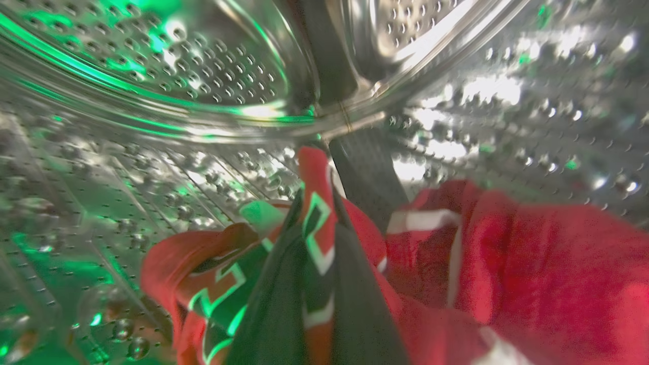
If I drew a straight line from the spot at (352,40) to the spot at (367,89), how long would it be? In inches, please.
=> Approximately 2.7 in.
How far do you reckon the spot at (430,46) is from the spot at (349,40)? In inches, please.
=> Just about 3.7 in.
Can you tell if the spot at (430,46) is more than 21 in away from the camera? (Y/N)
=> N
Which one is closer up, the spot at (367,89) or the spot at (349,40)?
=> Looks like the spot at (349,40).
